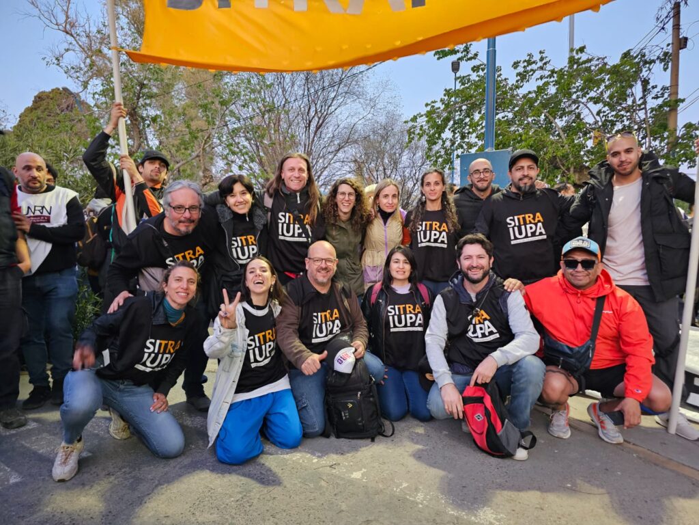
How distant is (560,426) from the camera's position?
336 cm

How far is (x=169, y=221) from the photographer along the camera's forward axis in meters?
3.49

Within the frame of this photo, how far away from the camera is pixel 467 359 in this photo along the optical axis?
11.5 ft

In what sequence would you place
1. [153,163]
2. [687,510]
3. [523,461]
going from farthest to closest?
[153,163], [523,461], [687,510]

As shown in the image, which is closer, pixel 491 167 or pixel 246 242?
pixel 246 242

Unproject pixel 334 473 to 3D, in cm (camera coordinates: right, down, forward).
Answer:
(-10, 139, 288)

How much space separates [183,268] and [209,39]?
188cm

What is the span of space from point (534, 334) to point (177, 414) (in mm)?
3056

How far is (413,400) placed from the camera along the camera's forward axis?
3756 millimetres

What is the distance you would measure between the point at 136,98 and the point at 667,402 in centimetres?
1249

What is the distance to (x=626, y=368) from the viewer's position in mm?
3162

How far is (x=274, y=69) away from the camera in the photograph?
3564mm

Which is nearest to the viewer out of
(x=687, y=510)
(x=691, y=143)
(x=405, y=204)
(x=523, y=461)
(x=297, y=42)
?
(x=687, y=510)

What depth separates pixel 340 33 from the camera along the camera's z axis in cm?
354

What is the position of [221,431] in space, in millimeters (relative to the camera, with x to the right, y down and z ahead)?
(-914, 1207, 3123)

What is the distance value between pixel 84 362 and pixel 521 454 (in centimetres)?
304

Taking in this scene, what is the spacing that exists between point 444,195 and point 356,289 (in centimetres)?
128

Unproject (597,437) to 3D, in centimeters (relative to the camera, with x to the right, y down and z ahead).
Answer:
(190, 134, 334)

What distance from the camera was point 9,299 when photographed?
340 cm

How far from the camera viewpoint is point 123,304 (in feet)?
10.3

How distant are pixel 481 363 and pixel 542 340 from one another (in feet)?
2.07

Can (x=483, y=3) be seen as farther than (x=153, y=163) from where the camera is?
No

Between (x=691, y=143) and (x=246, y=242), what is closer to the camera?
(x=246, y=242)
